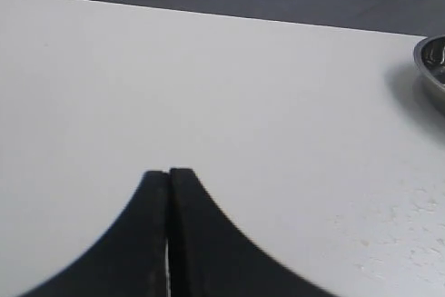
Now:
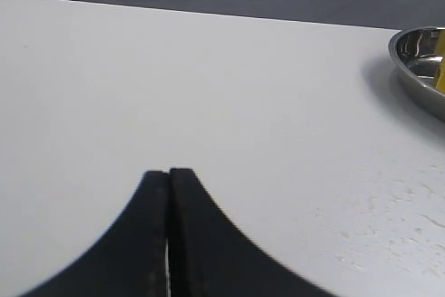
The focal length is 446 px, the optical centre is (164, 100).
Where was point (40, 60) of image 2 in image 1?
[61, 59]
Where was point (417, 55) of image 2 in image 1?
[442, 63]
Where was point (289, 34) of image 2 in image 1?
[310, 38]
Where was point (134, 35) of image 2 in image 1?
[155, 36]
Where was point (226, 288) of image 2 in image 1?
on the gripper
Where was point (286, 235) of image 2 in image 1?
[304, 242]
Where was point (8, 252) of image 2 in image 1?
[27, 248]
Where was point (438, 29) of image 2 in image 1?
out of view
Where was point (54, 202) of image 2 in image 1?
[72, 200]
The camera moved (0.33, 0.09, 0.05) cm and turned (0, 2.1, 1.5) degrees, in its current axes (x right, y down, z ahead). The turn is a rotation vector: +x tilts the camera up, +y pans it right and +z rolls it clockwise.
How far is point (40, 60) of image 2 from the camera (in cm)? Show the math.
Same point in image 1: (61, 59)
Lens distortion: small
Corrected for the turn = (61, 59) rotated by (0, -2.1, -1.5) degrees = (43, 62)
Shift in x = 43 - 40 = 3 px, too small to triangulate
Estimated depth ≈ 53.3 cm
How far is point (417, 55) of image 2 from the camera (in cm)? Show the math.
Same point in image 1: (442, 63)
Lens distortion: small
Corrected for the turn = (442, 63) rotated by (0, -2.1, -1.5) degrees = (419, 57)
Shift in x = 419 - 417 = 2 px, too small to triangulate
Estimated depth ≈ 58.1 cm
